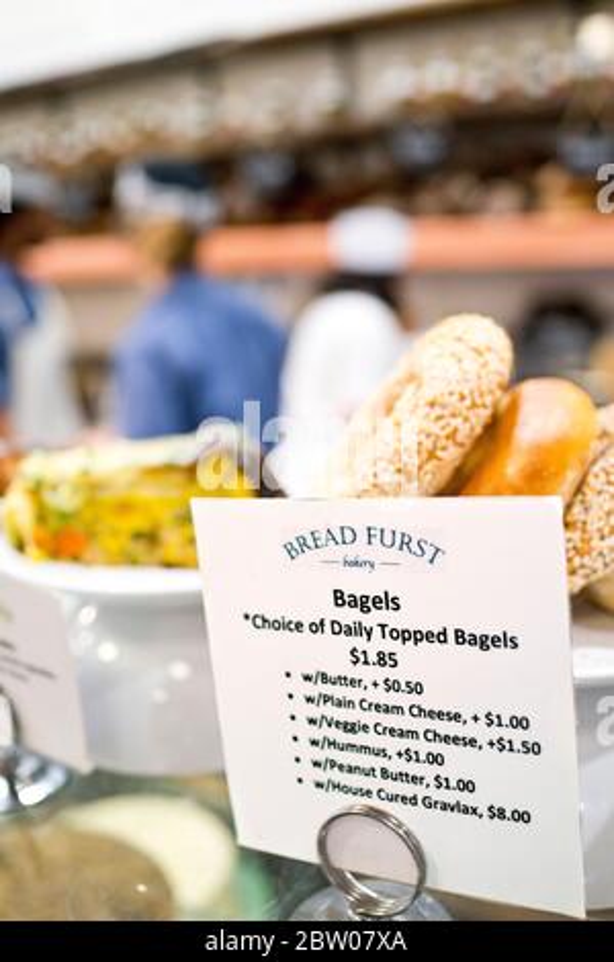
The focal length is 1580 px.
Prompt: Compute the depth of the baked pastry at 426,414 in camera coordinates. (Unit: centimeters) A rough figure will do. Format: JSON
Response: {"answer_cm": 60}

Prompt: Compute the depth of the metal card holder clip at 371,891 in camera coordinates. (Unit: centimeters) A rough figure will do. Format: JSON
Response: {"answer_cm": 60}

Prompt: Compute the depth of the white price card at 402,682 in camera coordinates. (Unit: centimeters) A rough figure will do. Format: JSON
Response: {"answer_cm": 55}

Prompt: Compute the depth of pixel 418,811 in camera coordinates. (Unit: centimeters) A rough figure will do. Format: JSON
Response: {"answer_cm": 56}

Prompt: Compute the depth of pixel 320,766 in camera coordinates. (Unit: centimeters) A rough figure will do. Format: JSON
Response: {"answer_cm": 57}

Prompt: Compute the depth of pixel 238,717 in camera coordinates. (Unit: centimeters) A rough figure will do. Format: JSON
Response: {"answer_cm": 58}

